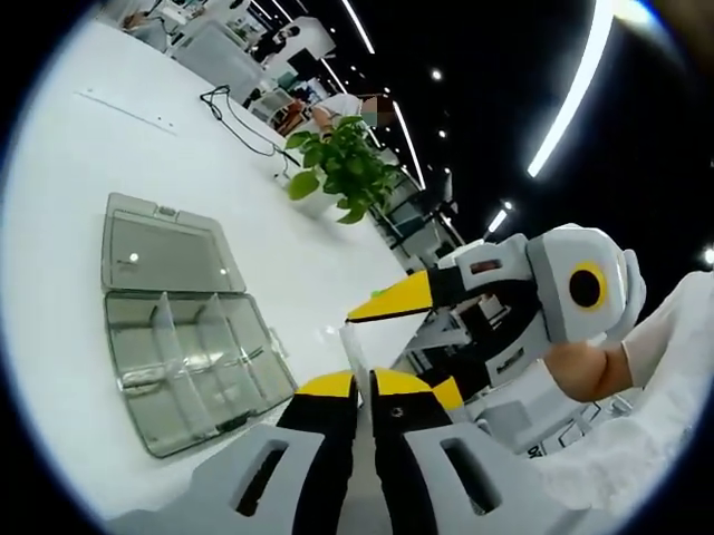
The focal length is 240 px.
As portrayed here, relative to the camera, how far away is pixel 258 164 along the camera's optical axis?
586 mm

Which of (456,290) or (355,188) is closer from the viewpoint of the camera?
(456,290)

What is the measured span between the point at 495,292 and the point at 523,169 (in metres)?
3.815

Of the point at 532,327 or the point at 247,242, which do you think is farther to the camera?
the point at 247,242

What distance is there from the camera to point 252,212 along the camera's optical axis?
42.2 centimetres

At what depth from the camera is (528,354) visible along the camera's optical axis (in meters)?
0.121

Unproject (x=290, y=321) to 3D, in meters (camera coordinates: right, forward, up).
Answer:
(-0.107, 0.334, -0.083)

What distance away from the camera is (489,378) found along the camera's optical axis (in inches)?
4.59

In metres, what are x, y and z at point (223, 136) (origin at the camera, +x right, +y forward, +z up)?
(-0.373, 0.482, 0.350)

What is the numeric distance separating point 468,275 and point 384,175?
0.568 meters

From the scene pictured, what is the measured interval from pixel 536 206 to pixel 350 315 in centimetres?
416.5

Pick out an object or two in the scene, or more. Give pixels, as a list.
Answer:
- thin clear divider [353, 348]

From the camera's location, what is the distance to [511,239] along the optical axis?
13.9 centimetres

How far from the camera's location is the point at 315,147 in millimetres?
578

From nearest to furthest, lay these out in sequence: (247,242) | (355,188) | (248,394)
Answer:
(248,394)
(247,242)
(355,188)

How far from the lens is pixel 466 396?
11.4cm

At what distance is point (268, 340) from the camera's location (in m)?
0.218

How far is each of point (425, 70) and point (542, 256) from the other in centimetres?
431.2
